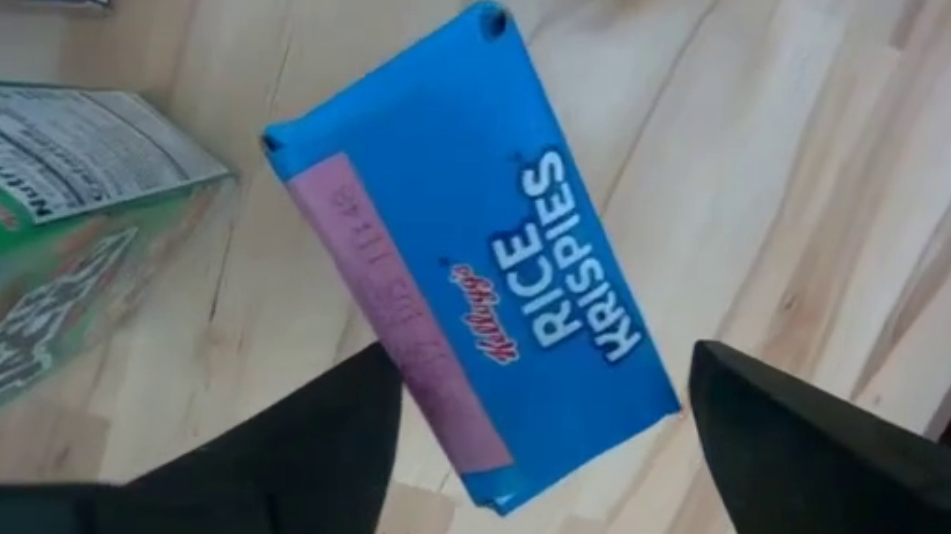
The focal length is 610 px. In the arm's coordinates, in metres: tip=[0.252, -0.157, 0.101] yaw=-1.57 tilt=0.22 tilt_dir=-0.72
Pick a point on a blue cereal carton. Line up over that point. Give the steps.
Blue cereal carton: pixel (424, 165)
Where the gripper would land: (546, 365)
Error right in the image: about -0.022 m
Error up in the image: about 0.036 m
Image right, in the arm's axes = (cos(yaw), sin(yaw)) = (cos(-1.57), sin(-1.57)) = (0.001, -1.000)
Image up, in the arm's axes = (-sin(yaw), cos(yaw)) = (1.000, 0.001)
Move = error right * image right + error up * image up = -0.022 * (0.001, -1.000) + 0.036 * (1.000, 0.001) = (0.036, 0.022) m
New position = tip + move = (0.252, -0.157) + (0.036, 0.022) = (0.288, -0.135) m
Length of the move = sqrt(0.036^2 + 0.022^2) = 0.042 m
Lined up to begin with (within 0.02 m)? 0.042 >= 0.02, so no
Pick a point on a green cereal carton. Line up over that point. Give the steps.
Green cereal carton: pixel (55, 188)
Where the gripper would land: (546, 365)
Error right in the image: about -0.090 m
Error up in the image: about 0.031 m
Image right, in the arm's axes = (cos(yaw), sin(yaw)) = (cos(-1.57), sin(-1.57)) = (0.001, -1.000)
Image up, in the arm's axes = (-sin(yaw), cos(yaw)) = (1.000, 0.001)
Move = error right * image right + error up * image up = -0.090 * (0.001, -1.000) + 0.031 * (1.000, 0.001) = (0.031, 0.090) m
New position = tip + move = (0.252, -0.157) + (0.031, 0.090) = (0.283, -0.067) m
Length of the move = sqrt(0.031^2 + 0.090^2) = 0.095 m
Lined up to begin with (within 0.02 m)? 0.095 >= 0.02, so no
